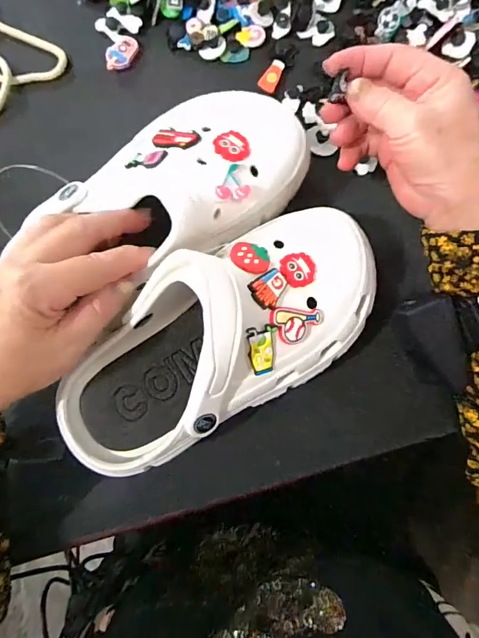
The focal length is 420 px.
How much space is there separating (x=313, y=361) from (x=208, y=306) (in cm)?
9.5

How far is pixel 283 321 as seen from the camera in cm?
25.9

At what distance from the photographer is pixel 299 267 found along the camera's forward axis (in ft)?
0.885

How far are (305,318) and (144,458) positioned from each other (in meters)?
0.136

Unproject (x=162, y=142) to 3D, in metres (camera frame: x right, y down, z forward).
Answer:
(-0.051, -0.116, 0.277)

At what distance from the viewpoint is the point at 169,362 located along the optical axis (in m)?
0.286

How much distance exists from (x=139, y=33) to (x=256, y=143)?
0.203 m

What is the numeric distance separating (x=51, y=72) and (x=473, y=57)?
0.372 m

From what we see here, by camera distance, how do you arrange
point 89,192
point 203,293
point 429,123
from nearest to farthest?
point 203,293 < point 429,123 < point 89,192

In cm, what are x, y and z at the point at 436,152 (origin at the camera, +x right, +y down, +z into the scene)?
(11.9, -10.0, 25.5)

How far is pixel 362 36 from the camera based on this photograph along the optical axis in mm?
383

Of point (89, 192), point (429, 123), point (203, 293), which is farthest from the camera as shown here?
point (89, 192)

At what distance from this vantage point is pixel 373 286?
0.970 feet

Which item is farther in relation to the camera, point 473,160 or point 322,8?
point 322,8

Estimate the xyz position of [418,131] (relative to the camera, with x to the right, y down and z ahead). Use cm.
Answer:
(10.7, -11.3, 25.4)

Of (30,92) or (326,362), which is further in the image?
(30,92)

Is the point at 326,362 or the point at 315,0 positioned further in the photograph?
the point at 315,0

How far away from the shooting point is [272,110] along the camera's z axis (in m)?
0.288

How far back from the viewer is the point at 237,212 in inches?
10.76

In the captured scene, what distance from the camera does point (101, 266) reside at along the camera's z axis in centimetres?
24.0

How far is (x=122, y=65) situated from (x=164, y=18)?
5.9cm

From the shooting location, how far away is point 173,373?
0.285 m

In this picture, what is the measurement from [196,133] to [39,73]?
206 mm
